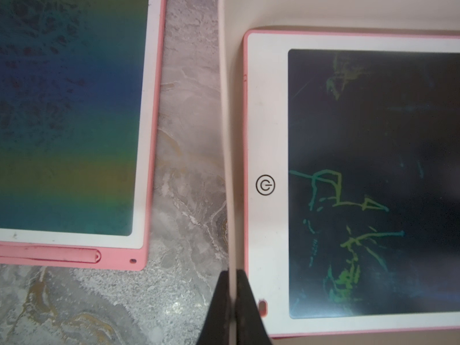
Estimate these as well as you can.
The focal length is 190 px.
distance left right from fingers to the tablet seen at (378, 118)?
A) 9.9 cm to the left
B) 9.9 cm to the right

B

How far forward, along the gripper's axis, is the tablet seen at (378, 118) from the tips of the jaws?
A) 49.5 cm
B) 7.0 cm
C) 13.5 cm
D) 25.8 cm

B

tell me up or down in the wrist image to point at the tablet seen at (378, 118)
A) down
B) up

B

